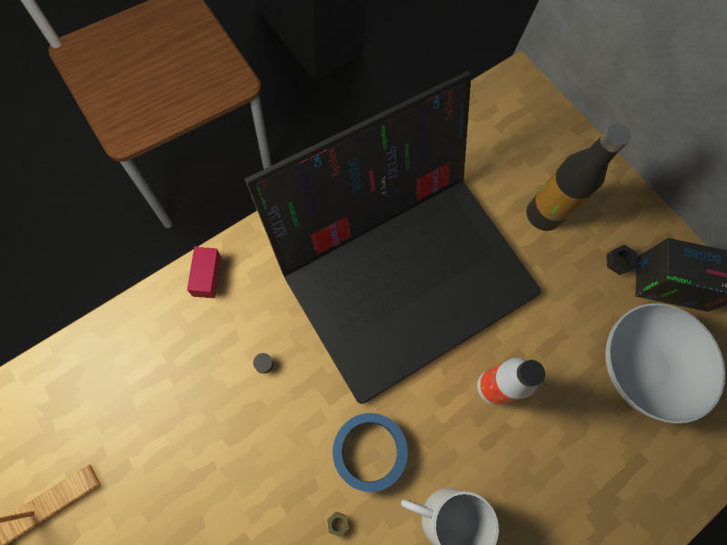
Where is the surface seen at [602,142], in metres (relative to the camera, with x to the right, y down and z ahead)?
(0.292, -0.160, 0.665)

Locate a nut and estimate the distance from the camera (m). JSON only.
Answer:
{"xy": [343, 529], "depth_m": 0.693}

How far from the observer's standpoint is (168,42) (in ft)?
4.85

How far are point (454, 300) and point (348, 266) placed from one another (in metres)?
0.17

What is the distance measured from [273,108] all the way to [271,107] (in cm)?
1.1

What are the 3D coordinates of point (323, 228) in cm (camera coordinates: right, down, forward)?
(-5.6, -6.2, 76.4)

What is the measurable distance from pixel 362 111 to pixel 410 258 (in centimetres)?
130.9

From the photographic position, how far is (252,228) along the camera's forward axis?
827mm

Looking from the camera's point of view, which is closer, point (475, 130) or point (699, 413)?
point (699, 413)

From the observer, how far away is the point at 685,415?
75.2cm

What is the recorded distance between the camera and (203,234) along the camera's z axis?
1.80 m

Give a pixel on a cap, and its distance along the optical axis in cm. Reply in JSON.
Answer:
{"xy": [263, 363], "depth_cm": 74.5}

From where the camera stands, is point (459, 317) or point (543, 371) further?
point (459, 317)

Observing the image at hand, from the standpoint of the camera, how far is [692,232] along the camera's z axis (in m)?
0.88

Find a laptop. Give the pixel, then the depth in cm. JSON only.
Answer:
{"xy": [391, 240], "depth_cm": 82.4}

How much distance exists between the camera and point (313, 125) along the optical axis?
6.426ft

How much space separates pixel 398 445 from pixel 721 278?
51.1cm

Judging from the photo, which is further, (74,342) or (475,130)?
(475,130)

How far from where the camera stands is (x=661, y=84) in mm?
781

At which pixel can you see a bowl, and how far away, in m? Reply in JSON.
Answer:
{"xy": [665, 363], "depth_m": 0.804}

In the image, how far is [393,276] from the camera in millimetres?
806
